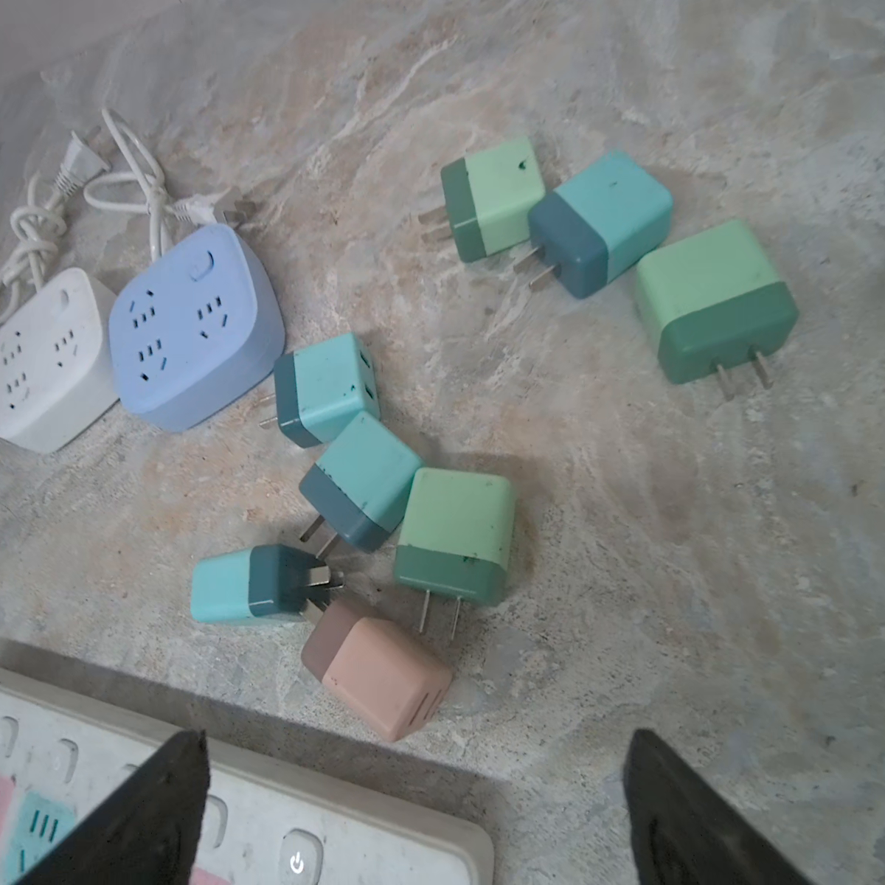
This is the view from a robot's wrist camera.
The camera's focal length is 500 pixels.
### From the spot where the gripper fingertips meet, where is the long white power strip? I want three numbers in inches, along the camera axes x right, y down, z forward.
-7.0, 2.8, 5.4

### What translation vector, in inches, points from the camera to the teal plug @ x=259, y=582? Axes: x right, y down, z forward.
-2.3, 1.6, 7.9

